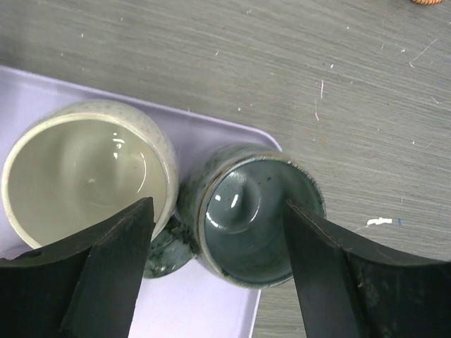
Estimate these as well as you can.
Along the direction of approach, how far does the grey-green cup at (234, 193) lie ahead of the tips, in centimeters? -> The grey-green cup at (234, 193) lies ahead of the gripper tips, along the gripper axis, by 5.9 centimeters.
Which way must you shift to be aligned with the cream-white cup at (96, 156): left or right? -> To reach the cream-white cup at (96, 156), the hand has to go left.
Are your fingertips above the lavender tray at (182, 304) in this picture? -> Yes.
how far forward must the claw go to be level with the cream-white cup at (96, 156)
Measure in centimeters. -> The along-axis distance from the fingertips to the cream-white cup at (96, 156) works out to 4.5 centimeters.
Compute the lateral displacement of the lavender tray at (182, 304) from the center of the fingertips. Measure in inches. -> Taken left-right from the claw, the lavender tray at (182, 304) is located 1.3 inches to the left.
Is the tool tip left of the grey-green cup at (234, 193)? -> yes
